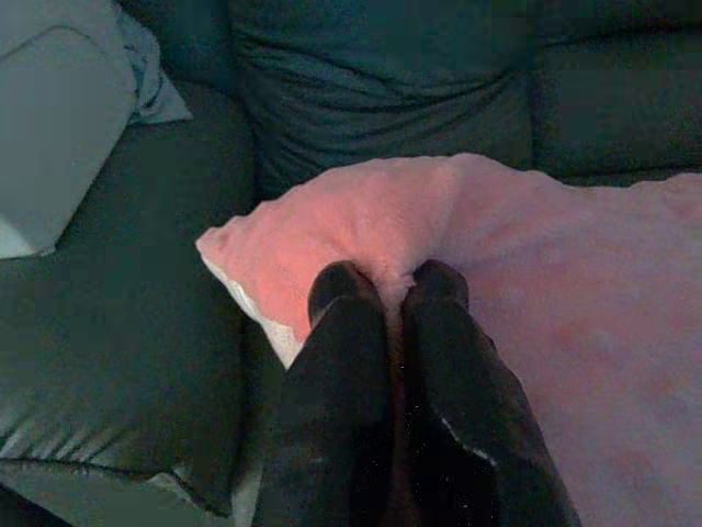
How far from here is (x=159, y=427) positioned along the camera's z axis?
1.039 ft

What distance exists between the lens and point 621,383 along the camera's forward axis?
96 mm

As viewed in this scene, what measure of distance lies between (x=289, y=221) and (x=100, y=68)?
472mm

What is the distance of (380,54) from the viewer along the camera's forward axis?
67.9cm

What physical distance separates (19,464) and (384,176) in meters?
0.322

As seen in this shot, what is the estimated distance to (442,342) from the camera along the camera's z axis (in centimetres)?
6.8

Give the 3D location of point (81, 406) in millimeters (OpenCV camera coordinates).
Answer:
(-180, 93, 297)

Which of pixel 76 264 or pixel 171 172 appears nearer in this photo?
pixel 76 264

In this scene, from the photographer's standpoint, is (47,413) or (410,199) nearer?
(410,199)

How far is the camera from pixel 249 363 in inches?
17.29

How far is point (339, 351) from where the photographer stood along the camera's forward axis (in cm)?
6.5

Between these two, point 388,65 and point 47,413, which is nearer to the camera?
point 47,413

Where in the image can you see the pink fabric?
[351, 221]

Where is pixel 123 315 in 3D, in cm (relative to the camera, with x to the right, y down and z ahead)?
(-17.8, 3.9, 34.7)

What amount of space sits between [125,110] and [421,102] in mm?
433

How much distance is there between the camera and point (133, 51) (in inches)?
23.75

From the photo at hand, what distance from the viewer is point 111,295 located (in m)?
0.356

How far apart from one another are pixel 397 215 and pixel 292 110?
0.655 meters
